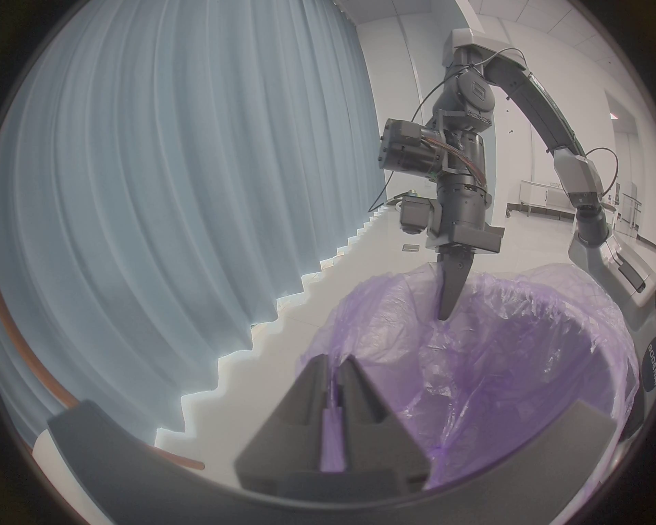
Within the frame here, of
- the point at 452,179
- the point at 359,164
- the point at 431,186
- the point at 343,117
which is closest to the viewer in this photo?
the point at 452,179

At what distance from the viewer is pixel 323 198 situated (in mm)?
1040

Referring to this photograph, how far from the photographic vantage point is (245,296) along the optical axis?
2.171 feet

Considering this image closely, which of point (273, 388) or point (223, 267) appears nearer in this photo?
point (273, 388)

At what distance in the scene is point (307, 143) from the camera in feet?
2.744

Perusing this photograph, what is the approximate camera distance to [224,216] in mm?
523

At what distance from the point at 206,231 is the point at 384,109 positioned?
252.1 cm

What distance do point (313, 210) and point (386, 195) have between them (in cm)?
179.7

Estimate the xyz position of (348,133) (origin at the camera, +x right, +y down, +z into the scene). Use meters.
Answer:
(0.168, -1.036, 1.228)

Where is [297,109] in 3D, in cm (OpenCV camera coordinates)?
(-15.6, -78.6, 73.1)

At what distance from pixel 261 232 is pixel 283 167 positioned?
33.4 centimetres

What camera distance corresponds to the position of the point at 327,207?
1089 millimetres

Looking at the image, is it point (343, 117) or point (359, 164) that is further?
point (359, 164)

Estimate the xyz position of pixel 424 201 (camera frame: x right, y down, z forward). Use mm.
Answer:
(99, -63, 165)

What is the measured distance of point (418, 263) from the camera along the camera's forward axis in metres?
1.037

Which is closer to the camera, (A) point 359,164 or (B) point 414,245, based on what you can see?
(B) point 414,245

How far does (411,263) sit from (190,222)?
1.096 m

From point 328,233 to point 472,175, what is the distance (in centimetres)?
100.6

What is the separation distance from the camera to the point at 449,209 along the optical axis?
15.5 cm

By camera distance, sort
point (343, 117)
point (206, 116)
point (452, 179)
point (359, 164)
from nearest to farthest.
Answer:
point (452, 179)
point (206, 116)
point (343, 117)
point (359, 164)

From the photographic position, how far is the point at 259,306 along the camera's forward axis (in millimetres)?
696

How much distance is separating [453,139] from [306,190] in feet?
2.635

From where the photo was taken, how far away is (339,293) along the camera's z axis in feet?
2.962
